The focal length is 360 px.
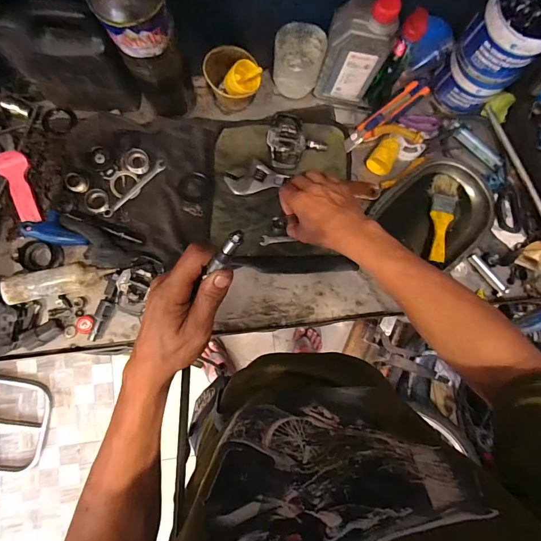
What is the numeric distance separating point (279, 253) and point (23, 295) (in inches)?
13.13

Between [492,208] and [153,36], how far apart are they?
537 mm

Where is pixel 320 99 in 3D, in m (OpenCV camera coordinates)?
(0.082, -0.282, 0.588)

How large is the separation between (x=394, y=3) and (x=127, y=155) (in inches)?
16.05

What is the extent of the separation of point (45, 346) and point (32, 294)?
0.069 meters

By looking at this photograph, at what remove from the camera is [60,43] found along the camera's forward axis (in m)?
0.417

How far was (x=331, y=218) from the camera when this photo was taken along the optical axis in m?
0.464

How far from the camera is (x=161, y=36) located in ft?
1.276

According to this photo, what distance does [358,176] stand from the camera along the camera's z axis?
0.582 metres

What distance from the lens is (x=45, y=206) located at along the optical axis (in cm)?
54.5

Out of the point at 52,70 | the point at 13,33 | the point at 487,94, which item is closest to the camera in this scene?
the point at 13,33

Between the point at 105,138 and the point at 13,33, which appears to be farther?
the point at 105,138

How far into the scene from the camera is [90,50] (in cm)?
42.9

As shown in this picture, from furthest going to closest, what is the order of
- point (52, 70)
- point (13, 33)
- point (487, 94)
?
1. point (487, 94)
2. point (52, 70)
3. point (13, 33)

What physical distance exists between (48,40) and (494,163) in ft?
2.150

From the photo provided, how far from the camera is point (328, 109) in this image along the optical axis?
23.45 inches

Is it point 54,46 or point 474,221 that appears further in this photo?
point 474,221

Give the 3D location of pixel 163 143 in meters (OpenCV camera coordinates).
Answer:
(-0.159, -0.190, 0.540)

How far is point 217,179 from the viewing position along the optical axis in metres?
0.546

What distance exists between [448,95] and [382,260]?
34.2 centimetres

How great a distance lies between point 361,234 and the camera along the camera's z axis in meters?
0.454

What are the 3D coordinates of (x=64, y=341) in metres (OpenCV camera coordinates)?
(-0.279, 0.096, 0.499)

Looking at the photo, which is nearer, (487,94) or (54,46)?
(54,46)
